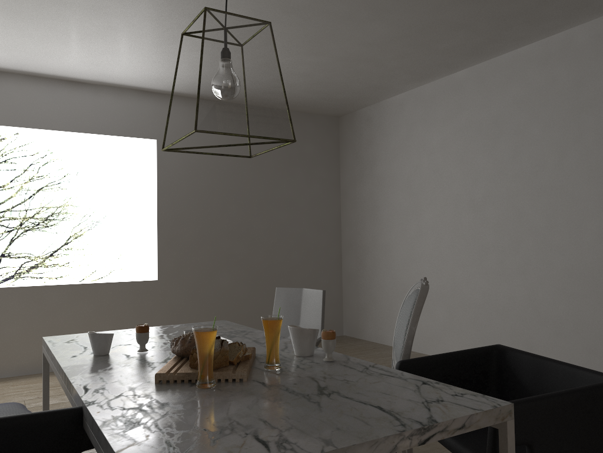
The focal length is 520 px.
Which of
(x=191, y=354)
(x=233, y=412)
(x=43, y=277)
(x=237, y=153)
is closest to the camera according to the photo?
(x=233, y=412)

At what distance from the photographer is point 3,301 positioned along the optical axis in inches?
159

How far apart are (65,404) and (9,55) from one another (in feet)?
8.13

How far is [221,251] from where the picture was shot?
4.97 m

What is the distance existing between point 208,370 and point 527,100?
3.24 metres

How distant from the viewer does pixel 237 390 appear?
1.40m

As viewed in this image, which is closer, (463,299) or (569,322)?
(569,322)

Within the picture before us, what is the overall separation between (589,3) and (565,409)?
2707 mm

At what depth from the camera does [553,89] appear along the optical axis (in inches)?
140

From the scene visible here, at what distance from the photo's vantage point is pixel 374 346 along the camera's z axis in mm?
4984

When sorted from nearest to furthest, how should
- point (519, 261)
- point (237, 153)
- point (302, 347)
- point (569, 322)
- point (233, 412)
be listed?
point (233, 412) → point (302, 347) → point (569, 322) → point (519, 261) → point (237, 153)

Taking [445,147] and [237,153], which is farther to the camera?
[237,153]

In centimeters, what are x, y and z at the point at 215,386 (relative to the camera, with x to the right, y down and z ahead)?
(-24, 44, 145)

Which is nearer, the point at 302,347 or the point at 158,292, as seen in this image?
the point at 302,347

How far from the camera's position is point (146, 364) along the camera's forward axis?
173 centimetres

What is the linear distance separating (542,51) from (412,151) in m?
1.40

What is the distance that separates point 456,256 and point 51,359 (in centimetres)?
321

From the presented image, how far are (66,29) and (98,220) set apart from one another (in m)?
1.93

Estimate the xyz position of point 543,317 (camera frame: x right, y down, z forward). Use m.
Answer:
(1.68, 0.63, 3.62)

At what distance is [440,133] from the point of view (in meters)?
4.46

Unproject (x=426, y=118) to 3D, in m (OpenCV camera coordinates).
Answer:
(1.10, -0.95, 4.60)

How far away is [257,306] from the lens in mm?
5145

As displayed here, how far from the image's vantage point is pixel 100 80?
14.3ft
